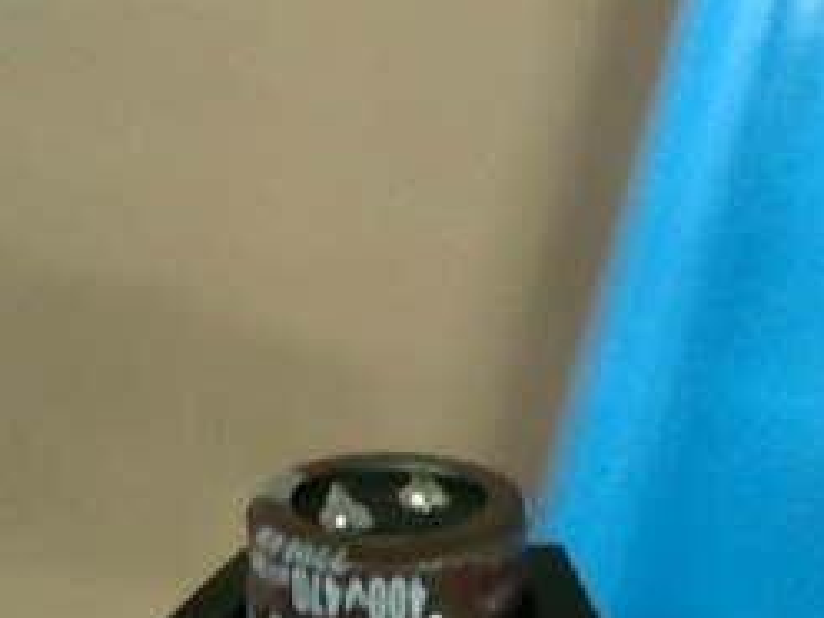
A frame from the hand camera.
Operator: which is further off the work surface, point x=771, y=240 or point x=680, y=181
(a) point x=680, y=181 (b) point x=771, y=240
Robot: a
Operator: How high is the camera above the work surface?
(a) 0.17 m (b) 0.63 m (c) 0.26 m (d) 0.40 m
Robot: c
